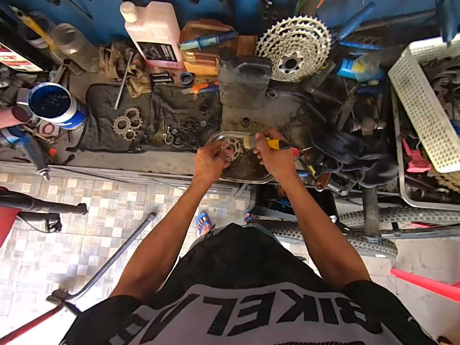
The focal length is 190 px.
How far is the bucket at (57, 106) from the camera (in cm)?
55.9
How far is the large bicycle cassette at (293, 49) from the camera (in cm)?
51.6
